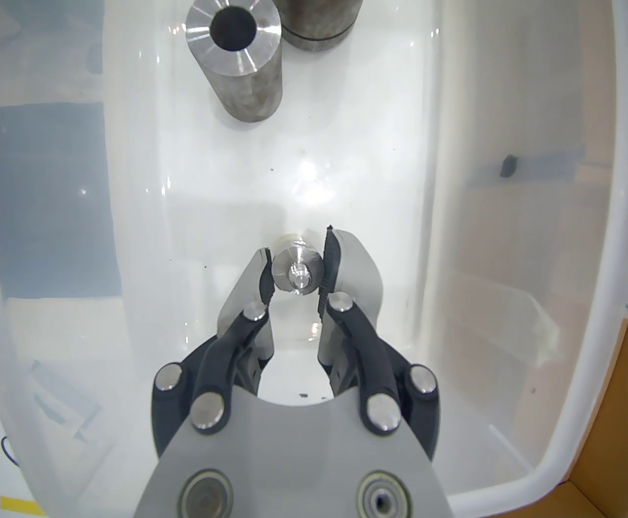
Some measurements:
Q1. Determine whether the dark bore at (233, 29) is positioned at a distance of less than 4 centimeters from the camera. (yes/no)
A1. No.

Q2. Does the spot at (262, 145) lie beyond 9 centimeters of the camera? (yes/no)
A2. Yes.

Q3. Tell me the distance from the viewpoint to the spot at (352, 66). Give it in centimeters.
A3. The spot at (352, 66) sits about 13.7 centimeters away.

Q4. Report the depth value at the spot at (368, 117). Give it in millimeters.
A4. Its depth is about 143 millimeters.

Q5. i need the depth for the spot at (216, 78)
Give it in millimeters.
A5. Looks like 96 millimeters.

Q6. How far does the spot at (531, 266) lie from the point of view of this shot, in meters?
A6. The spot at (531, 266) sits about 0.090 meters away.

